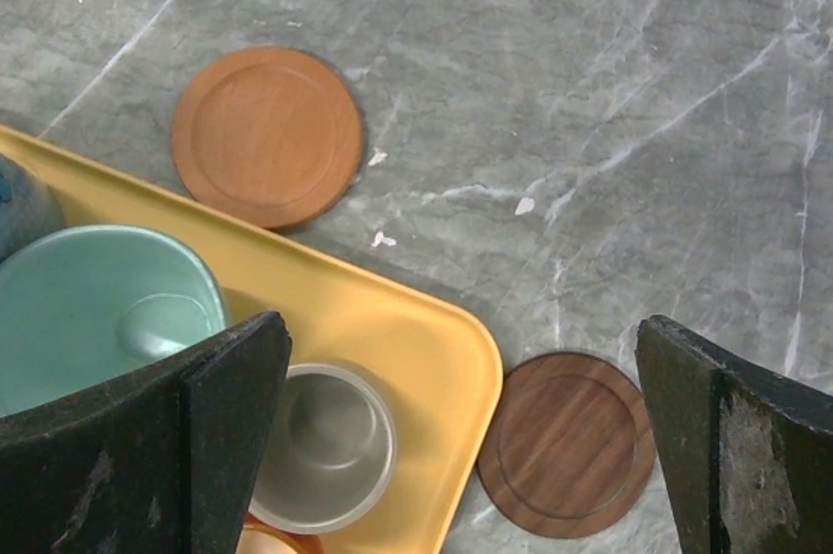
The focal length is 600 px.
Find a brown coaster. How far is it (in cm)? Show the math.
Pixel: (568, 447)
Edges: (541, 533), (601, 361)
Size in the image = √((601 − 541)² + (533 − 361)²) = 182 px
Physical size ≈ 8.9 cm
Distance = focal length × physical size ÷ size in the image = 600 × 8.9 ÷ 182 = 29.3 cm
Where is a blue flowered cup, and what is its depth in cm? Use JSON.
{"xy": [23, 208], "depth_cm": 23.5}
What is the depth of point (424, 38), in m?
0.302
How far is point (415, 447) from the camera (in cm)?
28.6
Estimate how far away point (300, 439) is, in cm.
27.0
